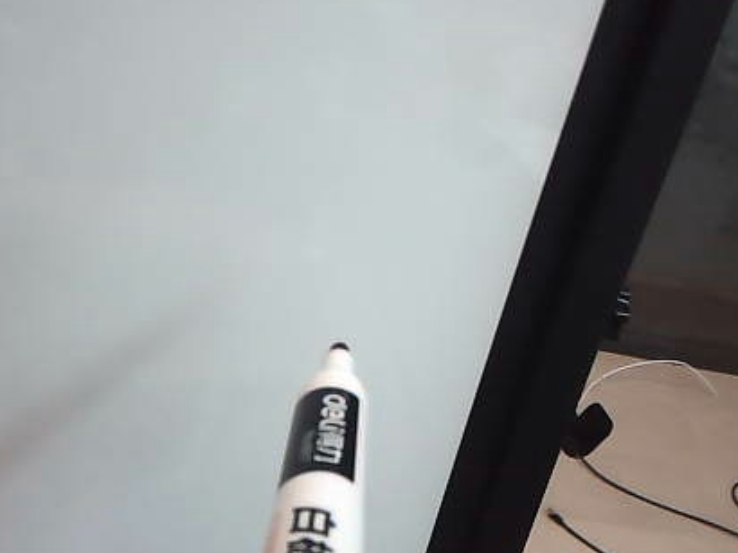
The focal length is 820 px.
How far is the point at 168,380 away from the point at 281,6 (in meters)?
0.147

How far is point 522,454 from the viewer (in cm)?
32.7

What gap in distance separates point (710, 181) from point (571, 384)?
2265mm

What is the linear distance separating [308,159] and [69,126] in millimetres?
82

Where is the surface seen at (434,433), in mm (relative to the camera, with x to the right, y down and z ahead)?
(27, 65, 337)

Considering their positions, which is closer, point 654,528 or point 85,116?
point 85,116

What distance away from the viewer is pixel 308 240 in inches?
11.91

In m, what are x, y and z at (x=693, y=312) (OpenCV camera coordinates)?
(1.012, 0.113, 2.556)

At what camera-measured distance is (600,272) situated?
298mm

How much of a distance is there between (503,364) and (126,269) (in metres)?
0.148

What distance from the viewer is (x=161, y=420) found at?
328 mm

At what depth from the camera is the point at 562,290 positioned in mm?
301

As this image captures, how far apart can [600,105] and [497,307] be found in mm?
83

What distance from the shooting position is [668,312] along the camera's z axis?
2.545 meters

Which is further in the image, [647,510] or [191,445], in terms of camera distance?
[647,510]

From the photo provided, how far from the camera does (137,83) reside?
279mm

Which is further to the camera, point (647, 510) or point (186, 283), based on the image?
point (647, 510)

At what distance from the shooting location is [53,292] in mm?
305

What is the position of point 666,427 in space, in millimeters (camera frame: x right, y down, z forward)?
(834, 424, 2287)

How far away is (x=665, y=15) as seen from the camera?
26.8 cm

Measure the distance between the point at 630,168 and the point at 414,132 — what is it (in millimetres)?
75
